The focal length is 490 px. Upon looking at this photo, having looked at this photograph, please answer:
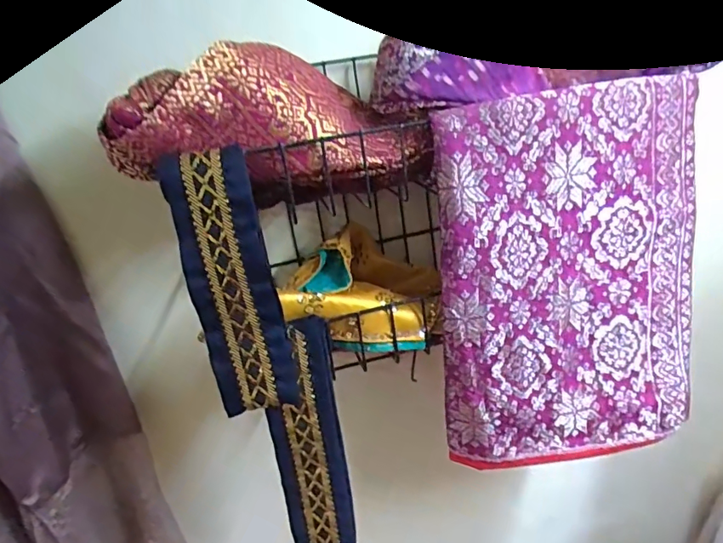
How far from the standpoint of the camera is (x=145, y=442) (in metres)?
0.433

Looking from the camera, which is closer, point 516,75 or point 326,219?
point 516,75

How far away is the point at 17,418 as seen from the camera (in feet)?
1.224

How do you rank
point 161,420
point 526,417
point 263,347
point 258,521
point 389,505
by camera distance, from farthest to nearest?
point 389,505
point 258,521
point 161,420
point 526,417
point 263,347

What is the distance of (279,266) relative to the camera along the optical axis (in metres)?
0.449

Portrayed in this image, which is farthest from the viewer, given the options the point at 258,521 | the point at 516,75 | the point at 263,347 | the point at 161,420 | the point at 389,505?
the point at 389,505

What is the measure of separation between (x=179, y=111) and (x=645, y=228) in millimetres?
345

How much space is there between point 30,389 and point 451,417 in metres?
0.334

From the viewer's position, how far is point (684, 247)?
1.275ft

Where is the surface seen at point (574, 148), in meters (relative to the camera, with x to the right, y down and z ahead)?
(0.154, -0.089, 0.353)

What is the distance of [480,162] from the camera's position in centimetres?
33.9

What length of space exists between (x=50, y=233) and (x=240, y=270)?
0.180 meters

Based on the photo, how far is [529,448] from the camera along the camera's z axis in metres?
0.412

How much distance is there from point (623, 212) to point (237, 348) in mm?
301

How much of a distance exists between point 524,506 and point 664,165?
463 mm

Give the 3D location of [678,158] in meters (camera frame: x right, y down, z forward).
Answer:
(0.240, -0.085, 0.371)

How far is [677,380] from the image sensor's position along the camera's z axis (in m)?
0.407

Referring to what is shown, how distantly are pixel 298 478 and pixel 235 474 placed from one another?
166 mm

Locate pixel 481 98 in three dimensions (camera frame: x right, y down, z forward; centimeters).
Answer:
(8.4, -12.1, 34.4)

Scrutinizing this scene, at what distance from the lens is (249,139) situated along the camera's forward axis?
320 mm

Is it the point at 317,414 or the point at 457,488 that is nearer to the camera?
the point at 317,414

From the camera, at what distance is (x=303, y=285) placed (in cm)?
40.2

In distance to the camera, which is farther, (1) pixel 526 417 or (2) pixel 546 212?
(1) pixel 526 417
